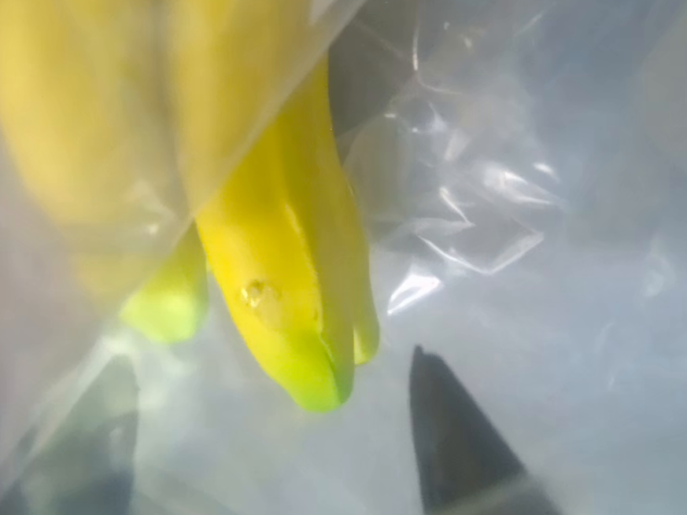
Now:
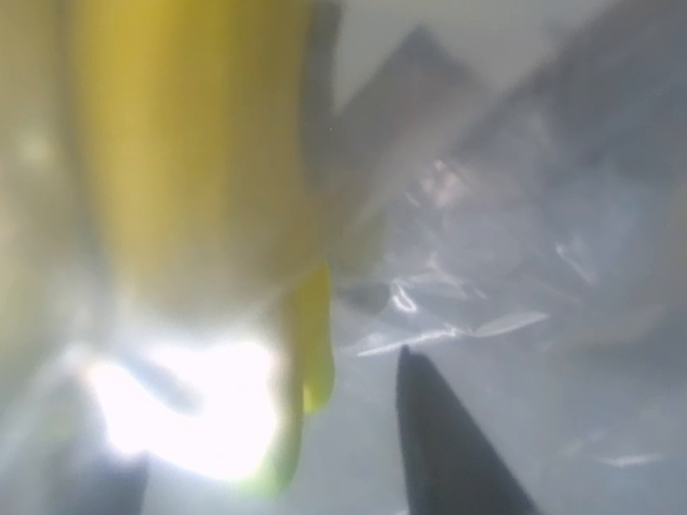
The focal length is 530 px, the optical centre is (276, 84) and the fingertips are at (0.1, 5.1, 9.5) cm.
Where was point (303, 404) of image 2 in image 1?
[353, 354]
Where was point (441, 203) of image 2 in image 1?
[444, 154]
